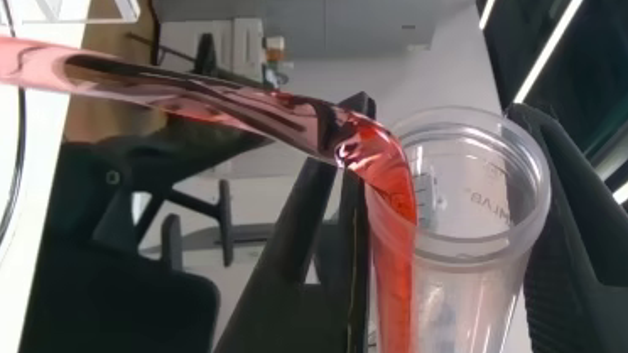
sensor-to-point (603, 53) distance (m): 4.24
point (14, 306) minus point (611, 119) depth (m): -3.40
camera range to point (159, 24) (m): 3.35
